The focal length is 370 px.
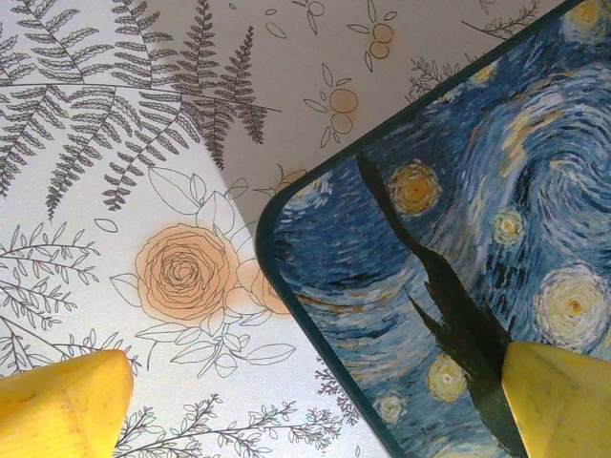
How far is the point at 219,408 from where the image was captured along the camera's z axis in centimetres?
15.3

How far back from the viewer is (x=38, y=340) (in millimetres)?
142

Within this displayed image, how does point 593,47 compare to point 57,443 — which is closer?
point 57,443

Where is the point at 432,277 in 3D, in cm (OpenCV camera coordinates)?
(3.5, 1.3, 10.5)

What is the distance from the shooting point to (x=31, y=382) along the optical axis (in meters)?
0.075

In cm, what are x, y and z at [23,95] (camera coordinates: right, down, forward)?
(-11.0, -5.1, 14.1)

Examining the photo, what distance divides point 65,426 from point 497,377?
10.5cm

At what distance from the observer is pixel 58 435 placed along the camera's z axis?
7.0 centimetres

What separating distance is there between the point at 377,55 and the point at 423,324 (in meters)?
0.123

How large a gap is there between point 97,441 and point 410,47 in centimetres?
18.3

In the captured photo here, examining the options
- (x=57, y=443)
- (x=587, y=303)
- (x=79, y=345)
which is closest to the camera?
(x=57, y=443)

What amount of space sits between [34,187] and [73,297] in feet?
0.147

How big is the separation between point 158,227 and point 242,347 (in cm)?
6.0

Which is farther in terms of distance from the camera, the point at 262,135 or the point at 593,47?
the point at 262,135

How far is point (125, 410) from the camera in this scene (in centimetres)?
9.2

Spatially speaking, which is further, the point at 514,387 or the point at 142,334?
the point at 142,334

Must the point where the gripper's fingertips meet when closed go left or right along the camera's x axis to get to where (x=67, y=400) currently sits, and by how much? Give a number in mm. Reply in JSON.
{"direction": "left", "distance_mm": 49}

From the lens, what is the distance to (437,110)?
0.107m

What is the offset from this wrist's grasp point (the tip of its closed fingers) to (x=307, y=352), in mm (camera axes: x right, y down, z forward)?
(-2, 19, 67)

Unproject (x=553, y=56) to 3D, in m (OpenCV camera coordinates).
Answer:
(0.071, -0.050, 0.107)

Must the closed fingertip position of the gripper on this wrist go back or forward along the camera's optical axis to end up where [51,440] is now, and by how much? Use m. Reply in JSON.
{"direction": "back", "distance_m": 0.026}

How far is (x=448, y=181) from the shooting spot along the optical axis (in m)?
0.105

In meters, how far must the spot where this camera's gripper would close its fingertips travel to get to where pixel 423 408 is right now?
0.036

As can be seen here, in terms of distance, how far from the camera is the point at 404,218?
0.105m

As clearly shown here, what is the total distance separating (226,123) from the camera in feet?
0.508

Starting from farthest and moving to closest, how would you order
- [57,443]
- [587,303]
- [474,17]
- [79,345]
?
1. [474,17]
2. [79,345]
3. [587,303]
4. [57,443]

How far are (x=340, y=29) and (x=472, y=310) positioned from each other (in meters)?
0.131
